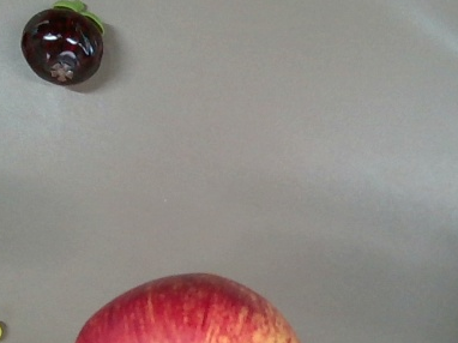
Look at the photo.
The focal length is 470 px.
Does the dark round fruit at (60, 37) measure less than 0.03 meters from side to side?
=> No.
